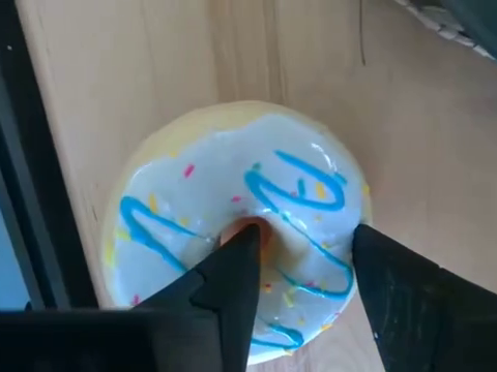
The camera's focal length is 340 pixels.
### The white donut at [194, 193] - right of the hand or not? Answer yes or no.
No.

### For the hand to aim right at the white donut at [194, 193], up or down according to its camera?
Up.

